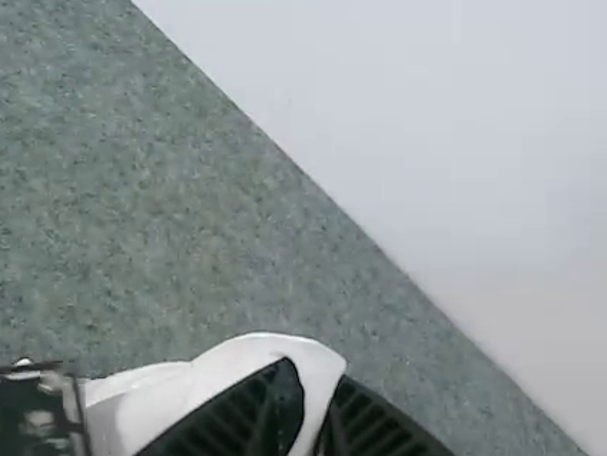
From the camera, how far is the surface at (120, 237) (centimeters)? Leave out the unit.
40.0
what is distance between the surface at (544, 356) and the surface at (120, 237)
Measure in centimeters. Leave out the unit.
30.5
hey which is further back, the surface at (589, 119) or the surface at (511, 321)
surface at (511, 321)
